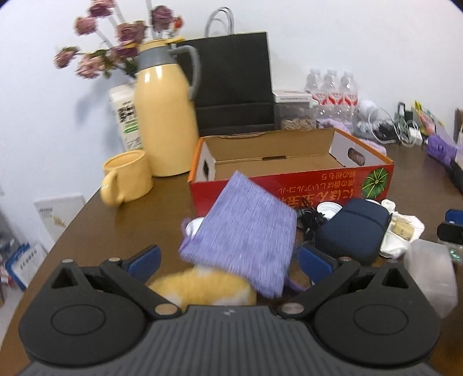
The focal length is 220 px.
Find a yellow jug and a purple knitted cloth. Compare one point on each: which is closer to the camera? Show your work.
Yellow jug: at (164, 95), depth ≈ 39.5 cm
Purple knitted cloth: at (246, 235), depth ≈ 20.8 cm
Comparison: 20.8 < 39.5
Closer: purple knitted cloth
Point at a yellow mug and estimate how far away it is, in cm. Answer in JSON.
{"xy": [127, 180], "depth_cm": 37.9}
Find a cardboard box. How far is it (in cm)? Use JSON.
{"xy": [332, 176], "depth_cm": 28.0}
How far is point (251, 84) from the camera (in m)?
0.520
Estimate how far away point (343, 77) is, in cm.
57.8
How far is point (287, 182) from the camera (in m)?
0.280
